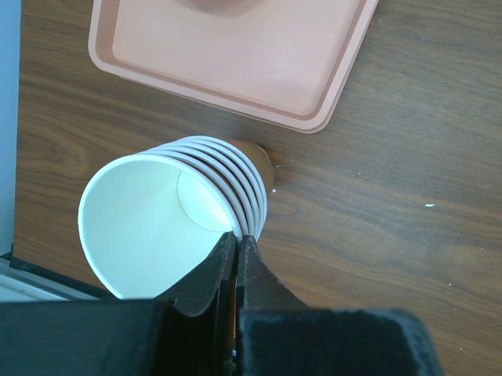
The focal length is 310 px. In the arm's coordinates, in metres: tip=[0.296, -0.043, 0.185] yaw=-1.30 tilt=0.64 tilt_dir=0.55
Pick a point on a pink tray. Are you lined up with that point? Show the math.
Pink tray: pixel (235, 62)
Where the gripper would land if it went straight down: (278, 177)
Offset right in the picture ≈ -0.040 m
Offset up in the picture ≈ 0.108 m
Picture right, in the arm's axes = (cos(yaw), sin(yaw)) = (cos(-1.30), sin(-1.30)) = (0.267, -0.964)
Picture up, in the arm's axes = (-sin(yaw), cos(yaw)) = (0.964, 0.267)
Move = offset right × picture right + offset up × picture up = -0.040 × (0.267, -0.964) + 0.108 × (0.964, 0.267) = (0.093, 0.067) m
Goal = tip + move = (0.296, -0.043) + (0.093, 0.067) = (0.389, 0.024) m
Length of the move = √(0.093² + 0.067²) = 0.115 m
Lined up (within 0.02 m)? 0.115 ≥ 0.02, so no
